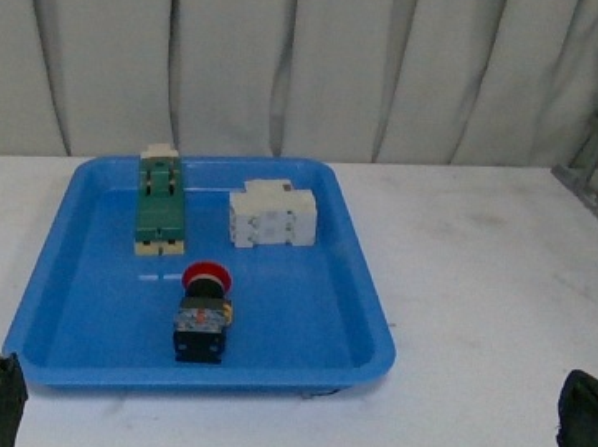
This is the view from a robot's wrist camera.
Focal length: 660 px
[request] remaining end effector advance to the button near column 205, row 310?
[reply] approximately 12in
[request] Operator question: is the button near column 205, row 310 on the right of the gripper? (yes/no)
[reply] no
